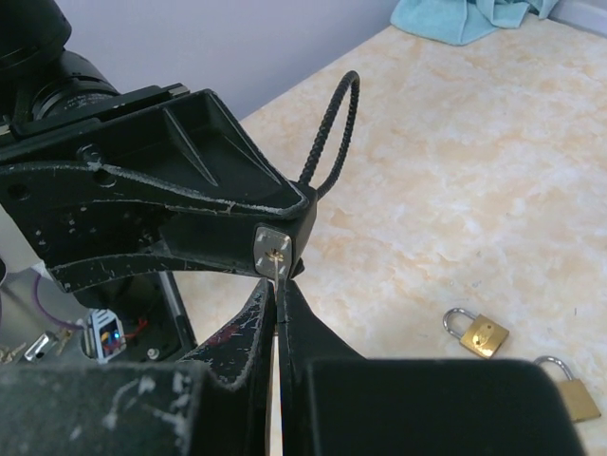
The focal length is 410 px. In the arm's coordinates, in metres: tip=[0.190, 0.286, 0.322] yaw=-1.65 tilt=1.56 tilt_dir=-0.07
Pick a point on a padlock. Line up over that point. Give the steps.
Padlock: at (484, 336)
Where the gripper would land: (389, 454)
Gap right in the picture ≈ 0.108 m
Gap up in the picture ≈ 0.093 m
Picture right, in the arm's axes = (cos(yaw), sin(yaw)) = (cos(-1.65), sin(-1.65)) = (-0.079, -0.997)
Picture up, in the arm's axes = (-sin(yaw), cos(yaw)) = (0.997, -0.079)
Move = gap right × picture right + gap up × picture up = 0.108 × (-0.079, -0.997) + 0.093 × (0.997, -0.079) = (0.084, -0.115) m
Goal = tip + move = (0.190, 0.286) + (0.084, -0.115) = (0.274, 0.171) m
Length of the move = √(0.084² + (-0.115)²) = 0.142 m
Lined up to begin with (within 0.02 m)? 0.142 ≥ 0.02, so no
